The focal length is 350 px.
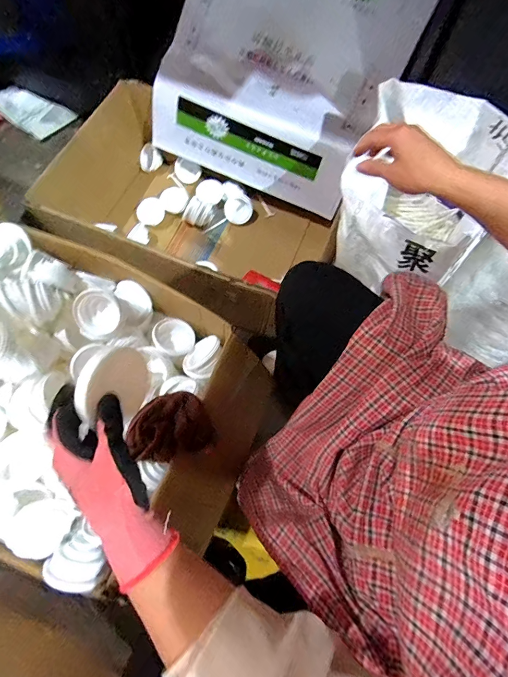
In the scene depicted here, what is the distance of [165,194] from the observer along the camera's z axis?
1.031 meters

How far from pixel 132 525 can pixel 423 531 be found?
9.69 inches

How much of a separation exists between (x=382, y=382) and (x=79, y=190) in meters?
1.025

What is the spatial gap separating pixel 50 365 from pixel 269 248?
69.8 centimetres

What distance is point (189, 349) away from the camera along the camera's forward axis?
2.273 feet

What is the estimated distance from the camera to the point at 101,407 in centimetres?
33.2

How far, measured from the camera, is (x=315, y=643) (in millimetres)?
295

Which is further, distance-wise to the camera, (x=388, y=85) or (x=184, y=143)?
(x=184, y=143)

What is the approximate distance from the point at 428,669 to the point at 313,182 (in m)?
0.955

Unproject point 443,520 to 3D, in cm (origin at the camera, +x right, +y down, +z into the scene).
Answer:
(14.3, 13.8, 26.3)

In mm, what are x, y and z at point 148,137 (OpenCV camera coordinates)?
(-318, -608, 1052)

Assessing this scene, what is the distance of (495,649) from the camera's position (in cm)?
19.7

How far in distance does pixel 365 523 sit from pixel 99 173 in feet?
3.688

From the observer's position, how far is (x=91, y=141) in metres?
1.001

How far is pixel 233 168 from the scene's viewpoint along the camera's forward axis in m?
0.996

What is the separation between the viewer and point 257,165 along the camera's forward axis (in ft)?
3.157

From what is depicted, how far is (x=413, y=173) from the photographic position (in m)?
0.408

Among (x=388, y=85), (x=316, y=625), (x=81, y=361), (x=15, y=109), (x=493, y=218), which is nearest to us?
(x=316, y=625)

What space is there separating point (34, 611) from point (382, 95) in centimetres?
110.4

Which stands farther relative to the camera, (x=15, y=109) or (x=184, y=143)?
(x=15, y=109)

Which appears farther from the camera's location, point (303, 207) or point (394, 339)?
point (303, 207)

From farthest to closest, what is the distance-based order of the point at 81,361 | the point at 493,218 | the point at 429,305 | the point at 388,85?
the point at 388,85, the point at 81,361, the point at 429,305, the point at 493,218

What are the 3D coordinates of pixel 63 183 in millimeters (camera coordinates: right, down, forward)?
(-549, -445, 1001)
